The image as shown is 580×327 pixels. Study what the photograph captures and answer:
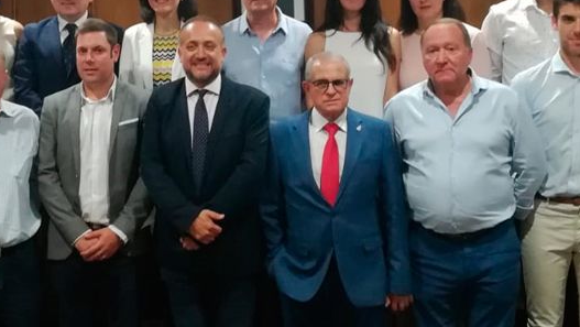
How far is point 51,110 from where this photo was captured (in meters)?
3.43

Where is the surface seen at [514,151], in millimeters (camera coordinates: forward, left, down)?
(3362, -748, -39)

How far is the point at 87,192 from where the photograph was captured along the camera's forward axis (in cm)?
342

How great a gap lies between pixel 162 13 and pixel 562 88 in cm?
158

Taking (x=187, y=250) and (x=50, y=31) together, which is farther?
(x=50, y=31)

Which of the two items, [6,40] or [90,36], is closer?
[90,36]

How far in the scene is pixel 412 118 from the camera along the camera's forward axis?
3.40m

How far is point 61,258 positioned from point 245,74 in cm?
104

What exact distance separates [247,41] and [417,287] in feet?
3.94

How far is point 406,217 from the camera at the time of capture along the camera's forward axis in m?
3.36

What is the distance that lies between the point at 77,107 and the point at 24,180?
0.31 m

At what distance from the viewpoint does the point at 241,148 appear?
336 centimetres

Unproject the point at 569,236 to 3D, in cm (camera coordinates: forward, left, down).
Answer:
(345, -95, 25)

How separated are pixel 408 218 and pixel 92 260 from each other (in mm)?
1097

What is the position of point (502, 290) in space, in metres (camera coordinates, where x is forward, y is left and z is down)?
(3.34, -0.71, 0.42)

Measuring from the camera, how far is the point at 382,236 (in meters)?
3.37

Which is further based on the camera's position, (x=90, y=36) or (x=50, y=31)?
(x=50, y=31)

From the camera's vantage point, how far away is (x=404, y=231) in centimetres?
333

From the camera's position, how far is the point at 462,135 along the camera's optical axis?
130 inches

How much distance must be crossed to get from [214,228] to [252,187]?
7.5 inches

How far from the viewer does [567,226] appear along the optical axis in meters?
3.45
